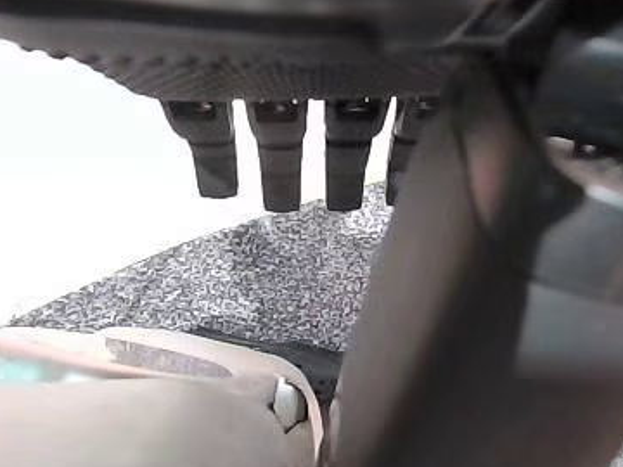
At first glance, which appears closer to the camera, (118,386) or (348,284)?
(118,386)

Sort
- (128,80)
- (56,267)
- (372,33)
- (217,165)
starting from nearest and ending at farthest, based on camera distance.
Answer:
(372,33) → (128,80) → (217,165) → (56,267)

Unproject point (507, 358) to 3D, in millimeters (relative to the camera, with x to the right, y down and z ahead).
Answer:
(23, 15, 61)

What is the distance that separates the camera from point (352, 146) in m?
0.16

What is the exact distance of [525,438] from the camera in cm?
6.7

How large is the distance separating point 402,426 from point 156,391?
51 mm

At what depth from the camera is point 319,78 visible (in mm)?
78

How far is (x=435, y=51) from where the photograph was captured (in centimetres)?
6.2

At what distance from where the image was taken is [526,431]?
2.62 inches

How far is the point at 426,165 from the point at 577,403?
0.03 meters

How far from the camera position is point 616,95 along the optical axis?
0.177 ft

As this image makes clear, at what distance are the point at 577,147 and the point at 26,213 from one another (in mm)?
503

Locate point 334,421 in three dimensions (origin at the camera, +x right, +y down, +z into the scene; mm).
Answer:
(4, 33, 91)

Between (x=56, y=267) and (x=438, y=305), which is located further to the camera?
(x=56, y=267)

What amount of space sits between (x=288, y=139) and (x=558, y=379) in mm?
117

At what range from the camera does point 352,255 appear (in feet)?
1.57

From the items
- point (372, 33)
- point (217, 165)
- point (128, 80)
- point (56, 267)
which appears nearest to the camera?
point (372, 33)

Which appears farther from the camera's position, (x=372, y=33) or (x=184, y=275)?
(x=184, y=275)

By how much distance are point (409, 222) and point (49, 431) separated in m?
0.06

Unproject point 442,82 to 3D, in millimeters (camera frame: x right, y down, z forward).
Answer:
(18, -21, 72)

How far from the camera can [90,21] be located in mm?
60

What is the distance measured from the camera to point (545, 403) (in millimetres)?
64
